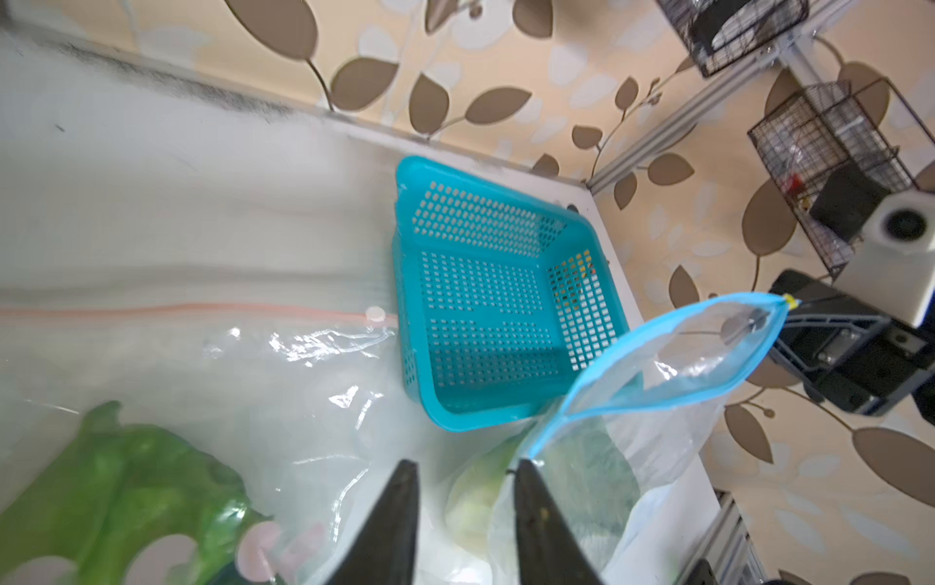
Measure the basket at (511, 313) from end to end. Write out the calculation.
Actual size ~ 26.2 cm
Edges: (501, 186), (521, 418)
Size in pixels = sqrt((521 - 501)**2 + (418 - 186)**2) = 233 px
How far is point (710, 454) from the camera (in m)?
0.719
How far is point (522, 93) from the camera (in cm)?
53.9
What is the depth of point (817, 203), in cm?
49.7
